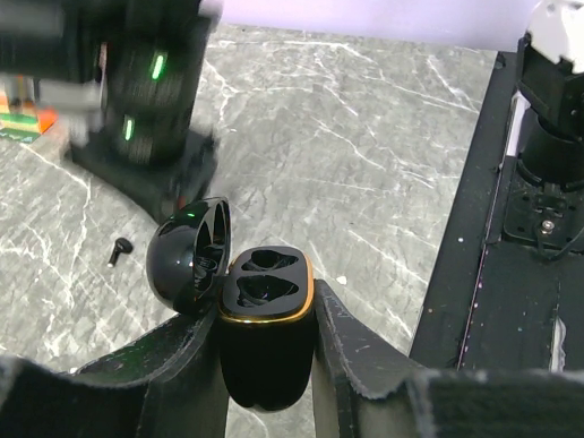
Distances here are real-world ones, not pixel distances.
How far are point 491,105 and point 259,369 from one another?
0.532 metres

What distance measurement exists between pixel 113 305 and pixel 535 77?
41.9 cm

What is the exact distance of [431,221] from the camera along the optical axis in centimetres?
43.1

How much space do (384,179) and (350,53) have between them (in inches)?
10.50

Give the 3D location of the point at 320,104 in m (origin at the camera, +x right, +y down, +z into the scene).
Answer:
(0.037, -0.148, 0.579)

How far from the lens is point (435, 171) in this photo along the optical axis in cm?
47.6

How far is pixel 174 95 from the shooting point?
0.270 m

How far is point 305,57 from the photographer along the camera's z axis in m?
0.661

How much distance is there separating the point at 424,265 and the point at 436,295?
0.030 metres

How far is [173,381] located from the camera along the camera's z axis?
65 millimetres

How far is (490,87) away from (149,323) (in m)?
0.493

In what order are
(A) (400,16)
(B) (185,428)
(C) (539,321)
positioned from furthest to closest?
(A) (400,16) → (C) (539,321) → (B) (185,428)

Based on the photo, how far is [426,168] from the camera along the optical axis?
0.480 meters

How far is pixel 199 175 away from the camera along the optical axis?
345mm

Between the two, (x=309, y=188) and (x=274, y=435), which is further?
(x=309, y=188)

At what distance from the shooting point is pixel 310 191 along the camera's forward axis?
47.6cm

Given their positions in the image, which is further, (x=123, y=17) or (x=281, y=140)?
(x=281, y=140)

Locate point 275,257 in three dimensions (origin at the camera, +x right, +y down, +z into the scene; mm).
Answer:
(-5, 12, 137)

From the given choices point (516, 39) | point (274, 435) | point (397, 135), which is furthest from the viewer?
point (516, 39)

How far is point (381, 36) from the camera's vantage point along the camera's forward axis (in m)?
0.719

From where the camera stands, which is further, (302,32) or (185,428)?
(302,32)

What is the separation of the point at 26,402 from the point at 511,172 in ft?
1.615

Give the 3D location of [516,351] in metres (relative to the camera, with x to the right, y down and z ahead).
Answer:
(0.173, 0.102, 0.335)
